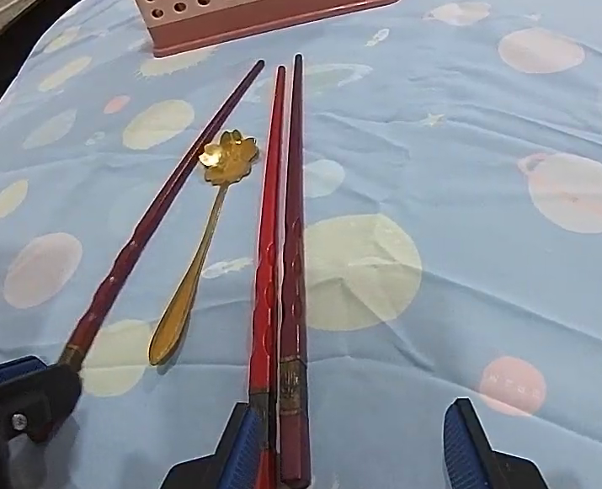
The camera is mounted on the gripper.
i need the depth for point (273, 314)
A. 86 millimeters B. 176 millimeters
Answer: B. 176 millimeters
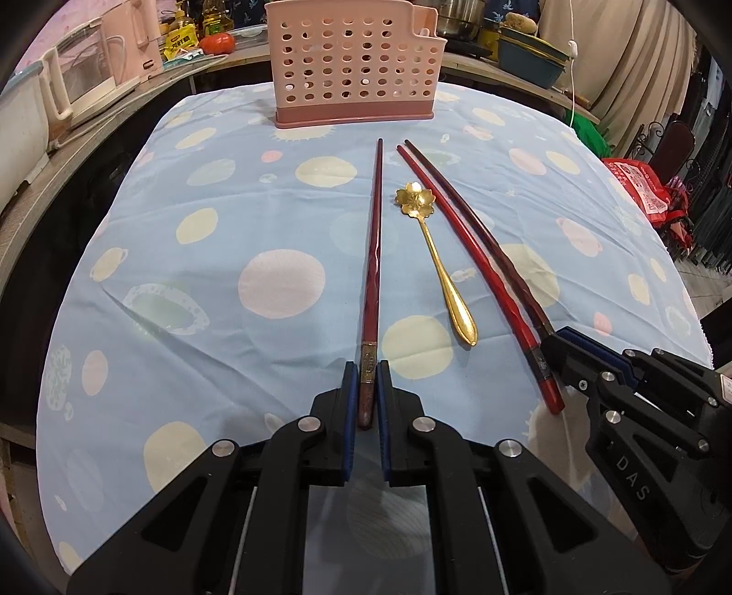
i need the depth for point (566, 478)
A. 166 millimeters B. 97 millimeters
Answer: B. 97 millimeters
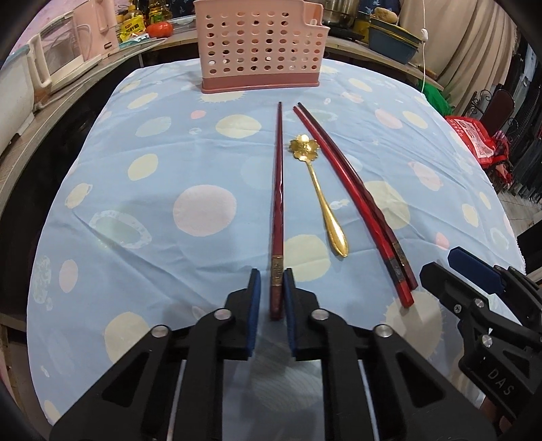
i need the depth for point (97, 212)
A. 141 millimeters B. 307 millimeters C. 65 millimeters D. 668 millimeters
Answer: A. 141 millimeters
